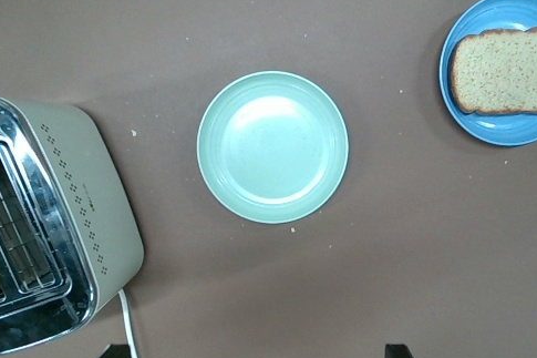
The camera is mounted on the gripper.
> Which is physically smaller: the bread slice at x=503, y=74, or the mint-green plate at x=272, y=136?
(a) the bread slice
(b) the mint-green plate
(a) the bread slice
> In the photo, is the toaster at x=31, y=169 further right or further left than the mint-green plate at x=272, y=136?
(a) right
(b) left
(b) left
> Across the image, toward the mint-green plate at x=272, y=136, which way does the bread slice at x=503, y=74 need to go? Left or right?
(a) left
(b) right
(a) left
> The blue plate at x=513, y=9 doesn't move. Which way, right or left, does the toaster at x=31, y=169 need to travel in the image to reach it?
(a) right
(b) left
(a) right
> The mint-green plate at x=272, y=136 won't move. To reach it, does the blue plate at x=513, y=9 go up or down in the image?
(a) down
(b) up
(a) down
